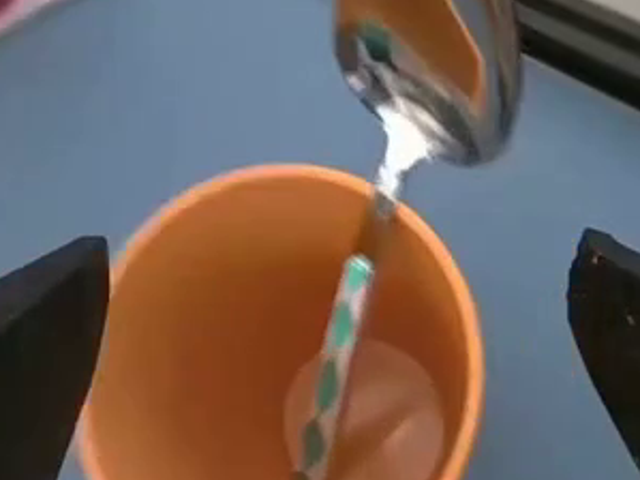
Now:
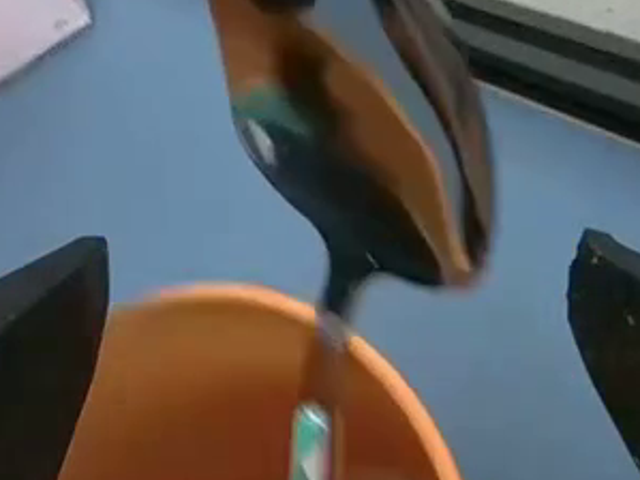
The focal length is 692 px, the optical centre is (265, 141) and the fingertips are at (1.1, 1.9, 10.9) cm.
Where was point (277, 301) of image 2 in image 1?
[334, 175]
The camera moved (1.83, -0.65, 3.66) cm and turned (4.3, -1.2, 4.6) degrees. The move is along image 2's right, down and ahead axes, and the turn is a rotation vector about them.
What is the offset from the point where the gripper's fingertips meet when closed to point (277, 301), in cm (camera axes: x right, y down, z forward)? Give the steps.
Match in image 1: (334, 175)
Lens distortion: small
Corrected for the turn = (334, 175) rotated by (-4.3, 1.2, -4.6) degrees = (354, 221)
Disparity in y = 221 - 301 = -80 px
Pixels from centre = 221 - 141 = 80 px
Depth = (focal length × move down - pixels from centre × move ahead) / disparity = (692 × (-0.65) - 80 × 3.66) / (-80) = (-449.8 - 292.8) / (-80) = -742.6 / (-80) = 9.3 cm
Right of the camera = (x - centre x) × depth / focal length = (277 - 265) × 9.3 / 692 = 0.2 cm
Down from the camera = (y - centre y) × depth / focal length = (301 - 141) × 9.3 / 692 = 2.2 cm
From the fingertips = (right, down, depth) - fingertips = (0.2, 2.2, 9.3) - (1.1, 1.9, 10.9) = (-0.9, 0.3, -1.6) cm
Would the fingertips close on that exact spot? yes
